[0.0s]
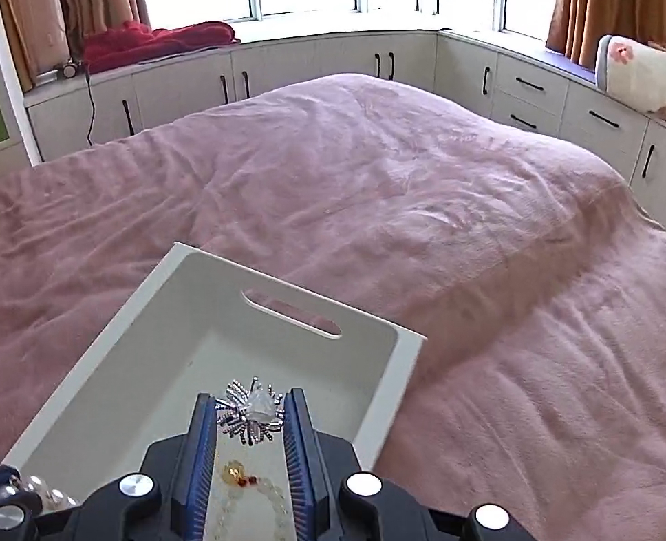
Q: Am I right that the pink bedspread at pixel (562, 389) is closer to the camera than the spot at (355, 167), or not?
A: yes
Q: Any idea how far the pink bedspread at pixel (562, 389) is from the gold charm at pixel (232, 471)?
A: approx. 11.6 in
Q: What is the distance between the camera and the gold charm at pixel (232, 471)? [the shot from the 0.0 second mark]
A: approx. 11.0 in
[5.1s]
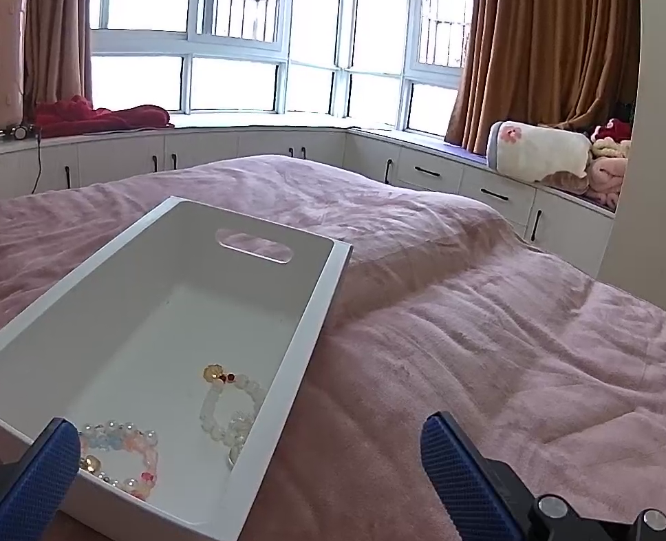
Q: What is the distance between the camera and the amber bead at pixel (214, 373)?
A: approx. 13.7 in
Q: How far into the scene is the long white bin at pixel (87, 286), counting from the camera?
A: approx. 10.5 in
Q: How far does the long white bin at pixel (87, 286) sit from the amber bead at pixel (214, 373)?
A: approx. 5.3 in
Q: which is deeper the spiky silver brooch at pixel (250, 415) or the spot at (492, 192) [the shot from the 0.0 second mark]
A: the spot at (492, 192)
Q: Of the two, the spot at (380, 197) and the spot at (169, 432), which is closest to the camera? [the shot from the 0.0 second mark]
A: the spot at (169, 432)
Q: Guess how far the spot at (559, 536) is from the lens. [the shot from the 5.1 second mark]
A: approx. 2.4 in
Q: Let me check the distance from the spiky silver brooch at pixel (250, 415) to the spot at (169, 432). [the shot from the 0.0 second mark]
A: approx. 8.4 in
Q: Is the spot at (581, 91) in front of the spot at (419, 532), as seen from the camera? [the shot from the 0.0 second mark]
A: no
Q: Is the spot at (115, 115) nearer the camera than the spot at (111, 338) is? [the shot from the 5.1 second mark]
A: no
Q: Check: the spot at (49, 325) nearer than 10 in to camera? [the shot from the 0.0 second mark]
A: no
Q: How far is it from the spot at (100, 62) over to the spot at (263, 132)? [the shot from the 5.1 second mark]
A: approx. 36.1 in
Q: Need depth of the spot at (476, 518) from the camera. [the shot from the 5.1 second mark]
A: approx. 3.2 in
